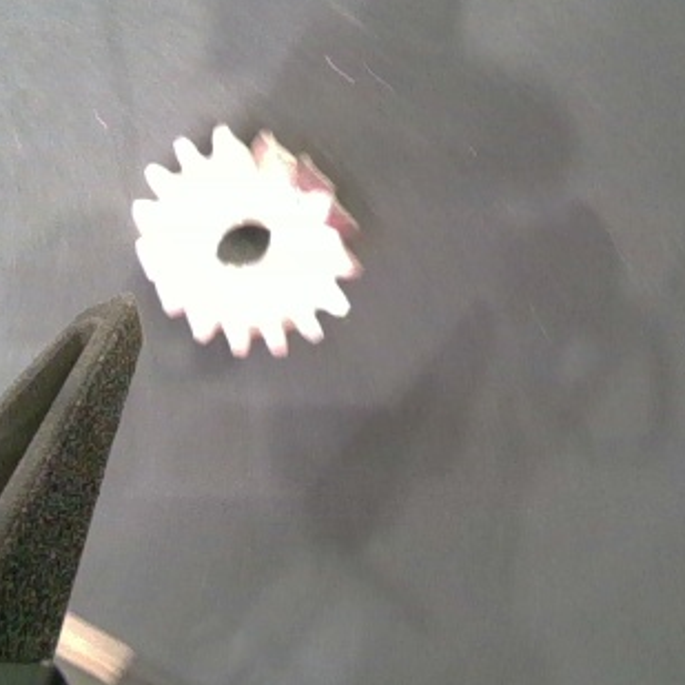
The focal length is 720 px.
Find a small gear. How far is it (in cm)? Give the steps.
Pixel: (247, 260)
Opposite edges: (155, 286), (333, 197)
Span in the image = √((333 − 155)² + (286 − 197)²) = 199 px
True span ≈ 4.7 cm
Distance = focal length × true span / span in the image = 720 × 4.7 / 199 = 17.0 cm
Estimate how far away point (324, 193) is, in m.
0.165
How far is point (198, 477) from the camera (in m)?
0.233
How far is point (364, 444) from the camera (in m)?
0.226
